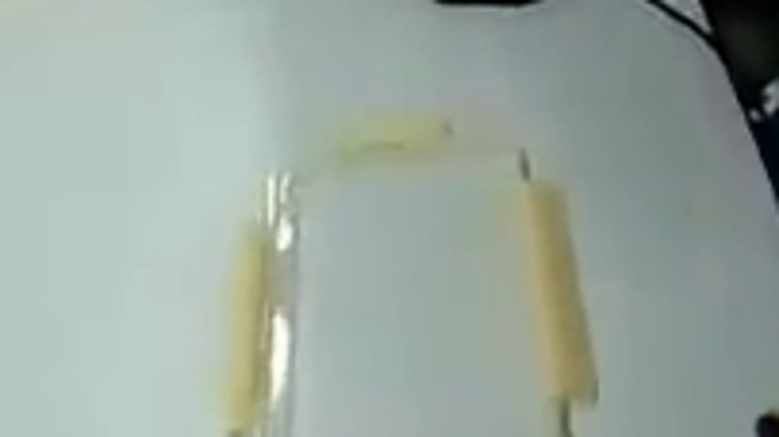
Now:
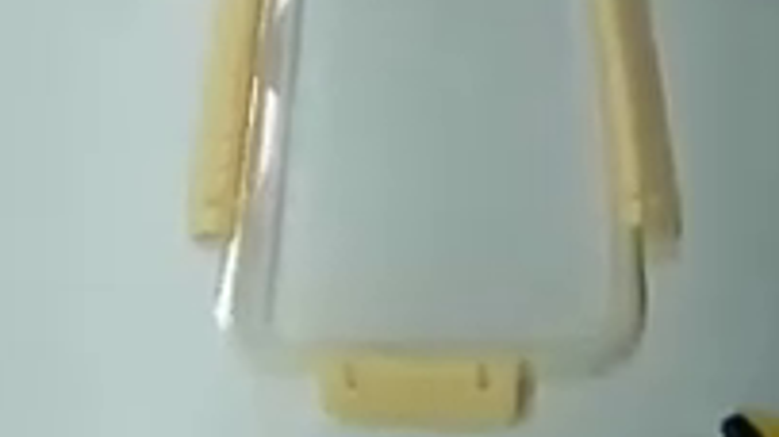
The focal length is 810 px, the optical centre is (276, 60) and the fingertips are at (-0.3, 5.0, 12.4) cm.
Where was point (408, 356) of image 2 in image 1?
out of view
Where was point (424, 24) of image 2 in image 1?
[393, 260]
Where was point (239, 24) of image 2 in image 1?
[250, 273]
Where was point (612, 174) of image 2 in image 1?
[541, 358]
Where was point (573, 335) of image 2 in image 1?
out of view
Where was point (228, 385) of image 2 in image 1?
out of view
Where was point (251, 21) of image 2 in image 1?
[259, 269]
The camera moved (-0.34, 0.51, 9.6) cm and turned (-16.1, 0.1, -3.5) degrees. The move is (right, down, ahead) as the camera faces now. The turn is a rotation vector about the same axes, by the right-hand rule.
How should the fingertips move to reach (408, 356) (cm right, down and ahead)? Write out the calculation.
Match in image 1: out of view, so can't triangulate
Depth by eye: about 24.6 cm
Right of the camera: about 4.3 cm
Down from the camera: about 9.5 cm
From the fingertips = (right, down, depth) - fingertips = (4.3, 9.5, 24.6) - (-0.3, 5.0, 12.4) = (4.6, 4.5, 12.2) cm
Is that point where the fingertips would close? no
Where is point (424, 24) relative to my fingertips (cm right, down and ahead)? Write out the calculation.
Match in image 1: (393, 260)
Lens distortion: small
Without the rotation = (393, 260) rotated by (16.1, -0.1, 3.5) degrees = (383, 35)
Parallax in x = 383 - 424 = -41 px
Pixels from centre = 383 - 276 = 107 px
Depth = (focal length * move right - pixels from centre * move ahead) / parallax = (810 * (-0.34) - 107 * 9.6) / (-41) = (-275.4 - 1027.2) / (-41) = -1302.6 / (-41) = 31.8 cm
Right of the camera = (x - centre x) * depth / focal length = (424 - 276) * 31.8 / 810 = 5.8 cm
Down from the camera = (y - centre y) * depth / focal length = (24 - 60) * 31.8 / 810 = -1.4 cm
From the fingertips = (right, down, depth) - fingertips = (5.8, -1.4, 31.8) - (-0.3, 5.0, 12.4) = (6.1, -6.4, 19.4) cm
Is that point where the fingertips would close? no
